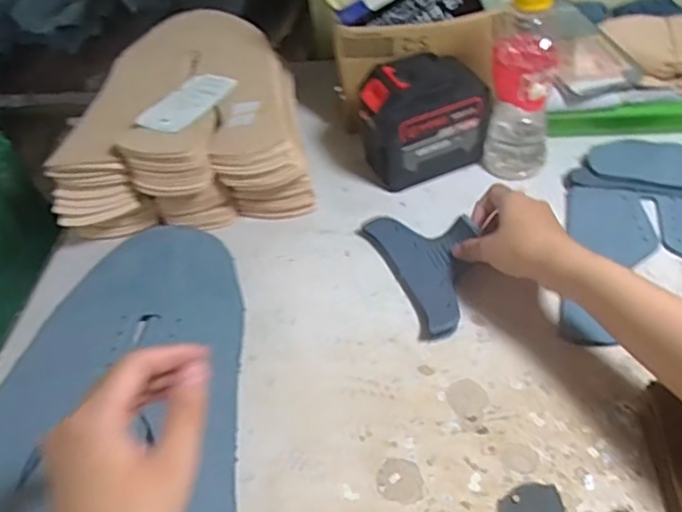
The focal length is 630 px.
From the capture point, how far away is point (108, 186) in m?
0.583

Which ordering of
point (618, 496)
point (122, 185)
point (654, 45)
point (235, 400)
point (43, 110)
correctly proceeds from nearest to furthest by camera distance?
point (618, 496), point (235, 400), point (122, 185), point (654, 45), point (43, 110)

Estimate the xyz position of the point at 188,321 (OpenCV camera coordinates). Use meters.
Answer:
(-0.127, 0.055, 0.531)

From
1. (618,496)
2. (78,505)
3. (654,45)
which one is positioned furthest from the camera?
(654,45)

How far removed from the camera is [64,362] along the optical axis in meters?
0.521

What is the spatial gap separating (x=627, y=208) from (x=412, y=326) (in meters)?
0.237

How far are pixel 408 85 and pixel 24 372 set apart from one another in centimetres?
40.5

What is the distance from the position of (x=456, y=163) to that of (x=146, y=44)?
1.155ft

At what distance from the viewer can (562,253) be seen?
431 millimetres

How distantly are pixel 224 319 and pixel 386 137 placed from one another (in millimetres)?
223

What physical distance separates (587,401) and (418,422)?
0.126m

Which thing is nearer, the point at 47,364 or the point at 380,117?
the point at 47,364

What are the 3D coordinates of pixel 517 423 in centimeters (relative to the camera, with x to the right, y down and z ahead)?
(12.7, 12.0, 44.9)

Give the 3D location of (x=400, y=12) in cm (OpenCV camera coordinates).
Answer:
(5.8, -23.3, 60.9)

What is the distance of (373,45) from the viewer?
62.0cm

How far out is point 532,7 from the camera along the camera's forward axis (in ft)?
1.678

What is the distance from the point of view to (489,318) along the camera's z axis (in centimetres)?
51.8

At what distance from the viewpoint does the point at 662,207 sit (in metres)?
0.574

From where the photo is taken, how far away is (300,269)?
573 millimetres

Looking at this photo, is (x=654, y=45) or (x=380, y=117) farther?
(x=654, y=45)

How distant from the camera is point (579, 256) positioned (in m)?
0.425

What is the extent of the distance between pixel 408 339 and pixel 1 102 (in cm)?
101.5

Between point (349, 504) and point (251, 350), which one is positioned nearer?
point (349, 504)
